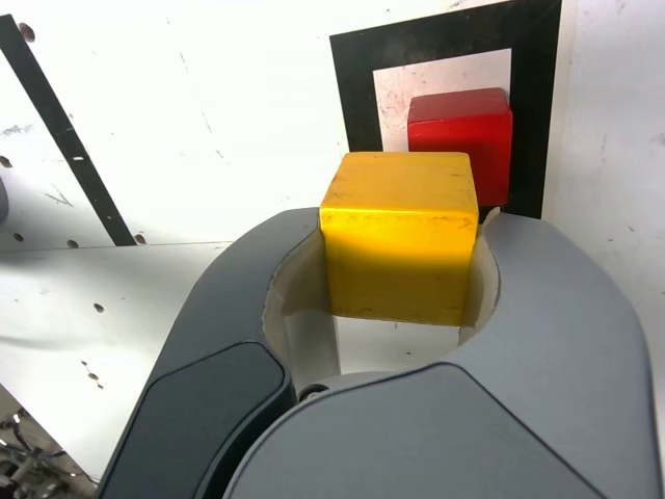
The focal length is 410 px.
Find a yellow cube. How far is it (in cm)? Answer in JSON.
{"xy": [398, 212], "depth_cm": 10.0}
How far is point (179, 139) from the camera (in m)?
0.238
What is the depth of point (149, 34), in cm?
20.7
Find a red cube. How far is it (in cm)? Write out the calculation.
Position in the image: (470, 122)
Opposite edges: (408, 147), (510, 147)
Span in pixels = 510 - 408 = 102 px
Actual span ~ 4.0 cm
Depth = focal length * actual span / span in pixels = 410 * 4.0 / 102 = 16.1 cm
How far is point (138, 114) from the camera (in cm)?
23.4
